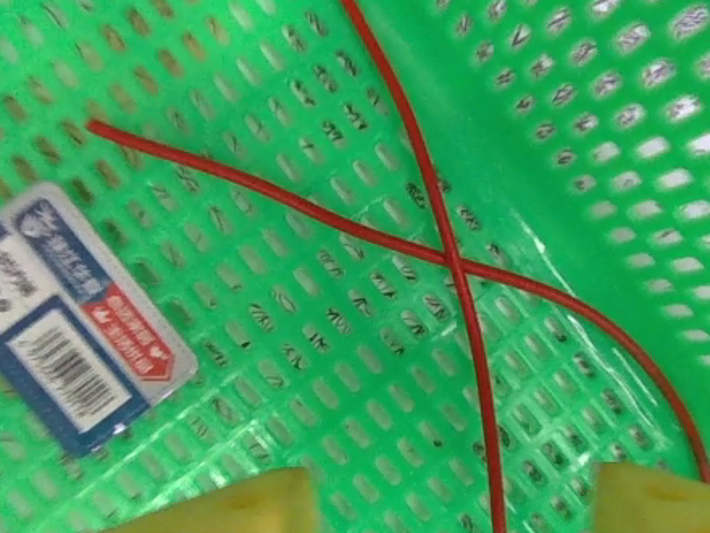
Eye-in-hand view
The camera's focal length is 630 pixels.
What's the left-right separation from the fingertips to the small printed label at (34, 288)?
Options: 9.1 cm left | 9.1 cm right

9.1 cm left

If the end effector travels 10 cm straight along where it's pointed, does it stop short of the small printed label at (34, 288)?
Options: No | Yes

No

